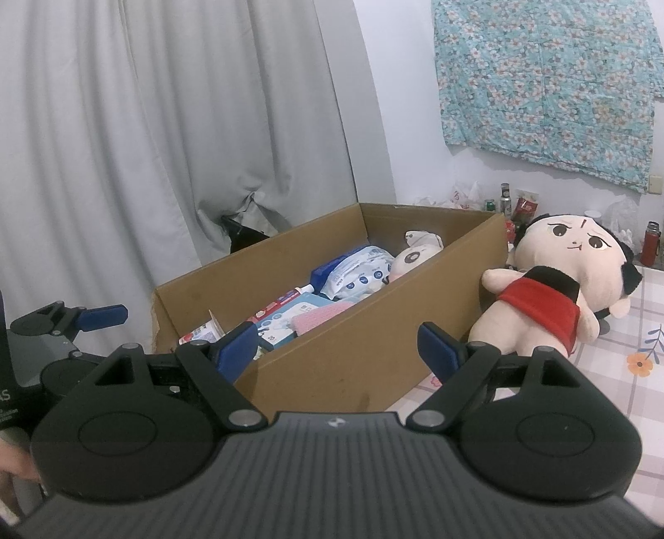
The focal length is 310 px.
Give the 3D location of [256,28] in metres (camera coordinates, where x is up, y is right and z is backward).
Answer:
(1.127, -0.363, -1.106)

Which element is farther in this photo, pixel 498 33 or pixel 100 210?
pixel 498 33

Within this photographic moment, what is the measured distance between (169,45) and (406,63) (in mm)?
1181

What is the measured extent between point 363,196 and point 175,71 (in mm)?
1103

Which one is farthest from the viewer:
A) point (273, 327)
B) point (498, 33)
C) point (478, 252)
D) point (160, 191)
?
point (498, 33)

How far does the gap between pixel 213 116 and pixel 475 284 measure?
127.5 cm

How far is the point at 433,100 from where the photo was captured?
152.4 cm

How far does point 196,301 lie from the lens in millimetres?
478

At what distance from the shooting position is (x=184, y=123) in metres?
1.081

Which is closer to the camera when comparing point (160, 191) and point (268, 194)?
point (160, 191)

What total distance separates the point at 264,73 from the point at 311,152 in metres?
0.458

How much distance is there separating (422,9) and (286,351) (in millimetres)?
2015

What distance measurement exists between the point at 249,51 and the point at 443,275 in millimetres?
1428

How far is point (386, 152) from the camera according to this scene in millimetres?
1388

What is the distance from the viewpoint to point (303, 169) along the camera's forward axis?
144.6 centimetres

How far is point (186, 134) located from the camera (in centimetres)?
110.8

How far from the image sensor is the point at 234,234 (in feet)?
5.162

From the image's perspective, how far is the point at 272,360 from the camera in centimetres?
19.4

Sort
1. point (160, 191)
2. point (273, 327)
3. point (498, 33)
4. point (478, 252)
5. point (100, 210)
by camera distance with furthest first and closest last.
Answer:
point (498, 33)
point (160, 191)
point (100, 210)
point (273, 327)
point (478, 252)

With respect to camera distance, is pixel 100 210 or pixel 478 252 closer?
pixel 478 252

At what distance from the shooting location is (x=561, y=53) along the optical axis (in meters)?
0.953

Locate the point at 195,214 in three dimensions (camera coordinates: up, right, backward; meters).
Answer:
(0.238, -0.611, -1.291)

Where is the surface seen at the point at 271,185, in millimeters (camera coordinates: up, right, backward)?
(413, -298, -1484)
